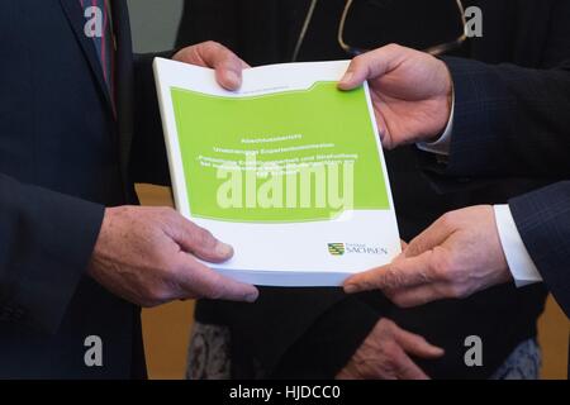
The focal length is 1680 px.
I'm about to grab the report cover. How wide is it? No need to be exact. Around 0.2 m across.
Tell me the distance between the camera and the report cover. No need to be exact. About 1.6 m from the camera.
